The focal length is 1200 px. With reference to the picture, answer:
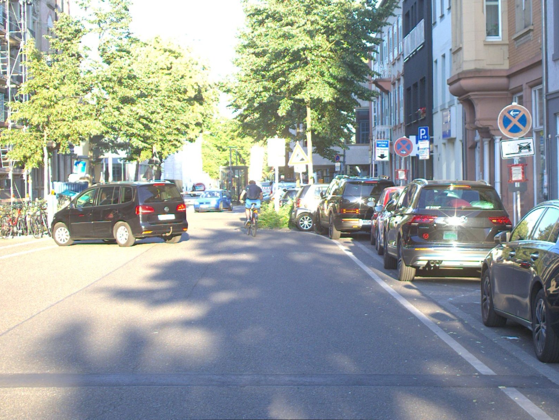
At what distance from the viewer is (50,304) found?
610 inches

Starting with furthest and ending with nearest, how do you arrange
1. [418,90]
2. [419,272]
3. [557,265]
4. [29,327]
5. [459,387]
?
[418,90]
[419,272]
[29,327]
[557,265]
[459,387]

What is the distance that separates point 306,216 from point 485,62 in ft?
28.4

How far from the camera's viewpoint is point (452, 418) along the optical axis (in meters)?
7.97

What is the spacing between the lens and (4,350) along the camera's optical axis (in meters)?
11.0

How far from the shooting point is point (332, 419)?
7929 millimetres

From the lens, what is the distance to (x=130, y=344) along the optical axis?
11526 mm

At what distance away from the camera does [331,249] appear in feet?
92.0

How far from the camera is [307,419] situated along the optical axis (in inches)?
312

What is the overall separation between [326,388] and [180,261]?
14.8m

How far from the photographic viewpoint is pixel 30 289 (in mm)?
17904

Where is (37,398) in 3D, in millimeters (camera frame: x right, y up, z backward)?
(-1739, -1342, -8619)

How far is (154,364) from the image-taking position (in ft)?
33.8

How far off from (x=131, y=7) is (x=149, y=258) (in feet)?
97.4

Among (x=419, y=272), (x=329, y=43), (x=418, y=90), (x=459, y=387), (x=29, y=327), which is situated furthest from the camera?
(x=418, y=90)

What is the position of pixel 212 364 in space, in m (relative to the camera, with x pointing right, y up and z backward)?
(-0.57, -1.32, -10.29)

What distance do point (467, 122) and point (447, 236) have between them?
24.9 m

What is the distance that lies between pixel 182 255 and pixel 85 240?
6713 mm

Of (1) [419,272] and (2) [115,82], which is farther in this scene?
(2) [115,82]

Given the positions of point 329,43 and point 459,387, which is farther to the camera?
point 329,43

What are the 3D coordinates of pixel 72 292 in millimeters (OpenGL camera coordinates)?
(-2976, -1180, -17218)

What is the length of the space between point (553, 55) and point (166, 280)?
13.7 m
